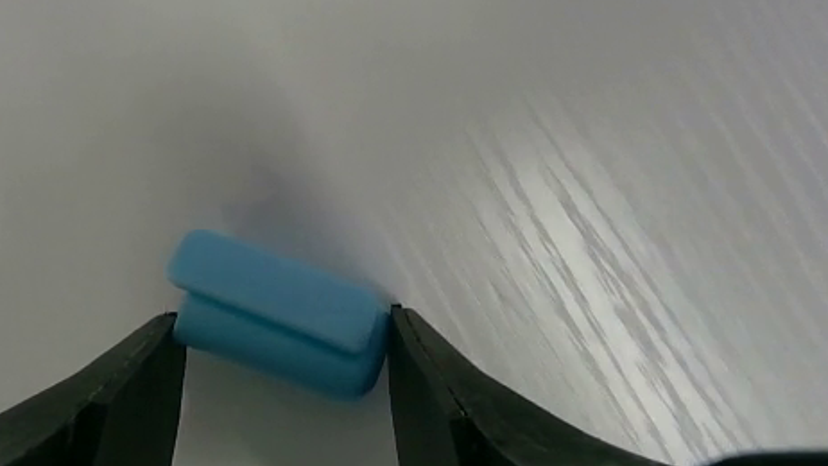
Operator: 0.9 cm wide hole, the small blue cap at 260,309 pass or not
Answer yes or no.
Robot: No
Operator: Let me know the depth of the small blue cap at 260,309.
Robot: The small blue cap at 260,309 has a depth from the camera of 13.1 cm.
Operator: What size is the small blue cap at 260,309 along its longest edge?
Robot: The actual length of the small blue cap at 260,309 is close to 4.3 cm.
